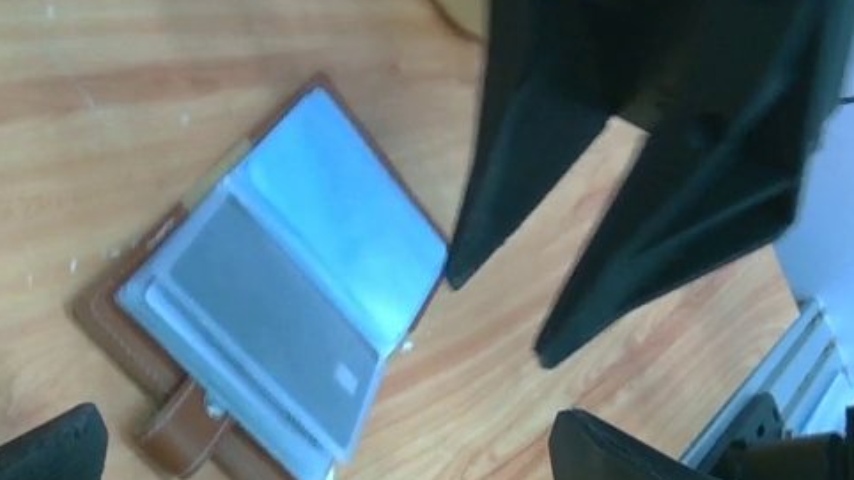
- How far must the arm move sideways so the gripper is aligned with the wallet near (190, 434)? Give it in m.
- Roughly 0.044 m to the left.
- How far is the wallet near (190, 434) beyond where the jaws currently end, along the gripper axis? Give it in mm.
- The wallet near (190, 434): 44 mm.
